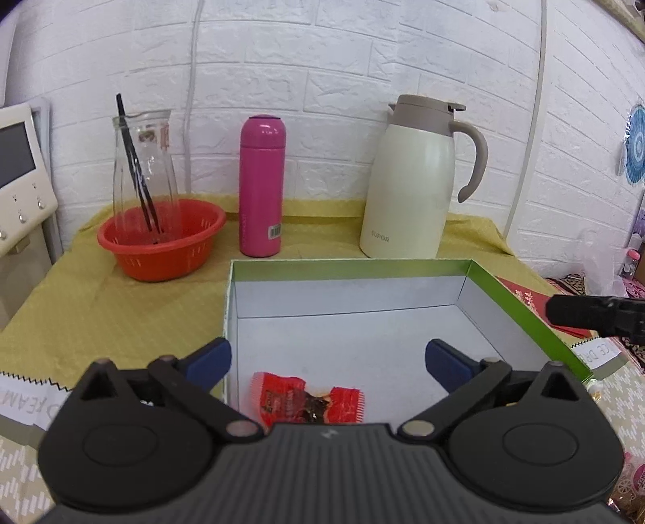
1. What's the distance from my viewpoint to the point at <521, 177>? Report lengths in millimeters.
560
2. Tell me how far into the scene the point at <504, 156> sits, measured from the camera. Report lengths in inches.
20.8
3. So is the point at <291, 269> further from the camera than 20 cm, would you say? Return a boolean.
True
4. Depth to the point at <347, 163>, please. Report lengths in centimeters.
48.5
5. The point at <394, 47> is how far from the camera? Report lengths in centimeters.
39.3
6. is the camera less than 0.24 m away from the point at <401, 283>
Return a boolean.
False
